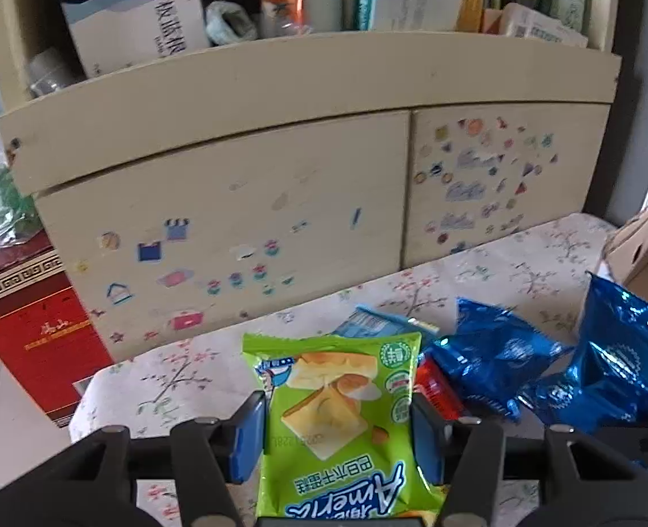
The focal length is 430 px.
In terms of distance from the camera, by what margin does the red box at (x=30, y=328) exceed point (x=426, y=69)? No need to be exact. Answer in a sentence.
I'd say 17 cm.
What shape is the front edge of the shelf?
It is gently curved.
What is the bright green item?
It is a packaged snack with pictures of bread or cake on it.
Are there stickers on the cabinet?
Yes, many small ones.
How far is the red box at (x=30, y=328) to point (x=491, y=69)? No need to be exact. Tell me briefly.
Estimated: 58 cm.
